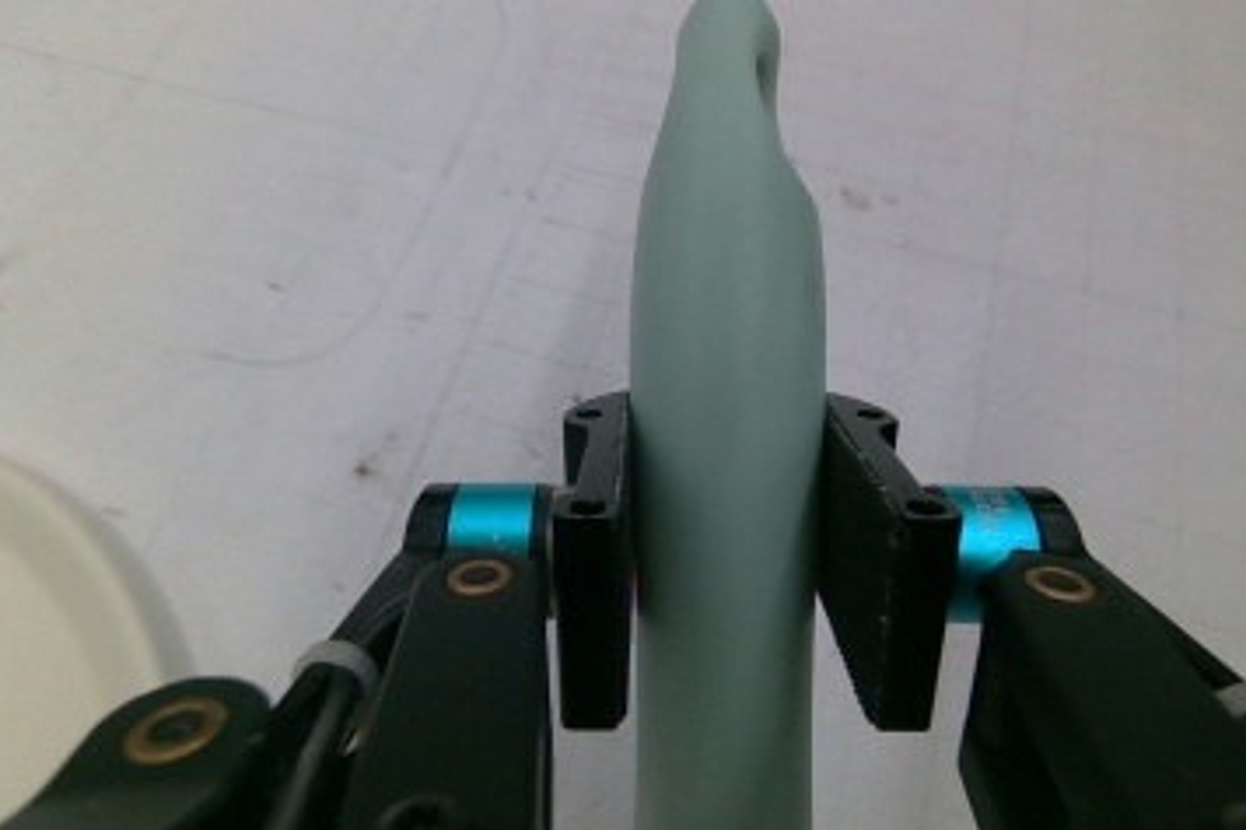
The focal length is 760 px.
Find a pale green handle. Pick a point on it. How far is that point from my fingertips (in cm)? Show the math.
Where the fingertips would meet: at (712, 470), depth: about 11.4 cm
Pale green handle: at (726, 285), depth: about 8.0 cm
Forward = object depth - fingertip depth = 8.0 - 11.4 = -3.4 cm
Right of the fingertips: about -0.1 cm
Down from the fingertips: about -2.2 cm
Total distance = sqrt(forward^2 + right^2 + down^2) = sqrt((-3.4)^2 + (-0.1)^2 + (-2.2)^2) = 4.1 cm
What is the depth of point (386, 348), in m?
0.19
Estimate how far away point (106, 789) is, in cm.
4.7
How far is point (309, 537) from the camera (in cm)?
17.2
